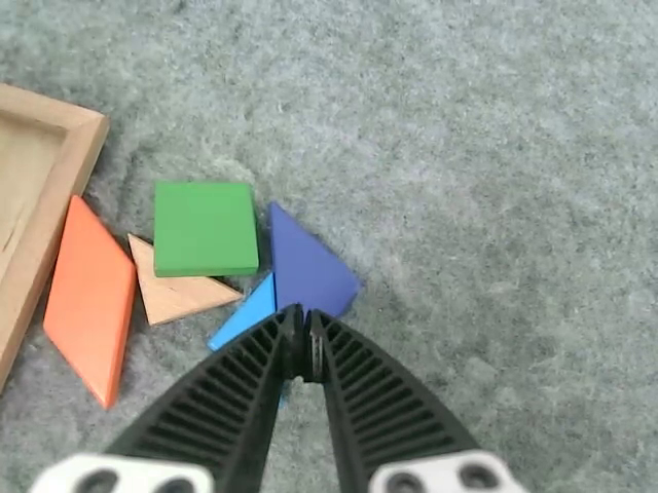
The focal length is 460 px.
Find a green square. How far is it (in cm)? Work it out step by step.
Pixel: (204, 218)
Edges: (154, 229), (255, 229)
Size in pixels = 255 - 154 = 101 px
Physical size ~ 3.5 cm
Depth = focal length * physical size / size in pixels = 460 * 3.5 / 101 = 15.9 cm
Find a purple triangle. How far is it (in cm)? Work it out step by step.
Pixel: (312, 277)
Edges: (276, 293), (320, 242)
Size in pixels = sqrt((320 - 276)**2 + (293 - 242)**2) = 67 px
Physical size ~ 2.6 cm
Depth = focal length * physical size / size in pixels = 460 * 2.6 / 67 = 17.9 cm
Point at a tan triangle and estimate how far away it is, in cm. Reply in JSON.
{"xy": [172, 298], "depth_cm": 16.4}
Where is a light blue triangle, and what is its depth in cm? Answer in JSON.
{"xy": [259, 305], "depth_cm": 16.8}
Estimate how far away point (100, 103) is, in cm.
18.4
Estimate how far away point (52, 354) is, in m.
0.16
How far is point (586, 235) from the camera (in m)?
0.21
